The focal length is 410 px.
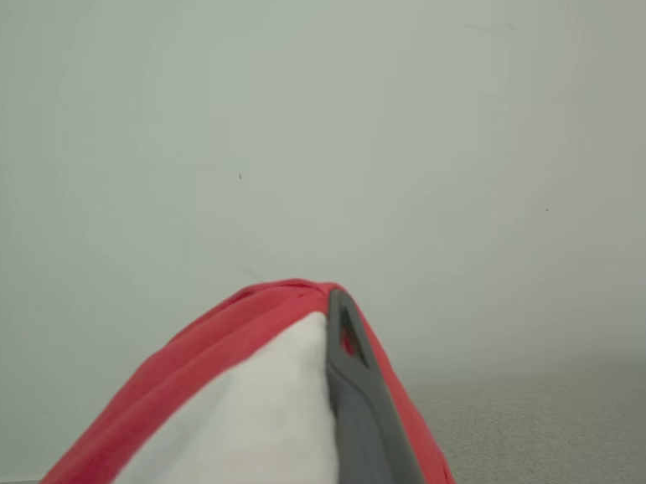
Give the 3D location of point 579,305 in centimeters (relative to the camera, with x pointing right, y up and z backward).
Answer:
(49.7, -12.2, -77.1)

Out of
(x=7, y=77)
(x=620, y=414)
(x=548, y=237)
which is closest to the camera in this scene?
(x=620, y=414)

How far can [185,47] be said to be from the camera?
1.992ft

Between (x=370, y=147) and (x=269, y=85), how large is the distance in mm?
180

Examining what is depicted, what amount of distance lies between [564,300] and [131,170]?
794 millimetres

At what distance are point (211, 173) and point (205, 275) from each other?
162 mm

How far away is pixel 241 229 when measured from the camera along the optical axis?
66.2 centimetres

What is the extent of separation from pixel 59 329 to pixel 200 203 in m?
0.309

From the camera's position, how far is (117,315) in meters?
0.659

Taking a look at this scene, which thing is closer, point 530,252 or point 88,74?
point 88,74

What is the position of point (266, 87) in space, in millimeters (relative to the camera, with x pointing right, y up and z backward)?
(-86, 230, -631)

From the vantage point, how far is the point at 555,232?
73.3 cm

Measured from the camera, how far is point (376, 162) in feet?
2.200

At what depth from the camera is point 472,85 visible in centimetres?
66.7

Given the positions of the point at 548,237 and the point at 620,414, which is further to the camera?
the point at 548,237

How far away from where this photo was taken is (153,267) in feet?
2.145

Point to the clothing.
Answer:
(229,437)

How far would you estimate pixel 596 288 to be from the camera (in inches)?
30.27
